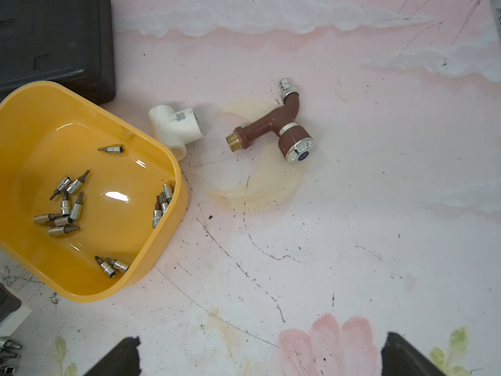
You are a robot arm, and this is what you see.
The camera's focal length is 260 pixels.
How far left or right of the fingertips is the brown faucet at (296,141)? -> Right by 41 mm
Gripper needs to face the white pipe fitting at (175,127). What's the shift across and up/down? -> Left by 102 mm, then up by 23 mm
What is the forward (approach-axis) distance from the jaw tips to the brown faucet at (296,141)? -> 230 mm
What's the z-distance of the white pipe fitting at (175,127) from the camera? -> 311 mm
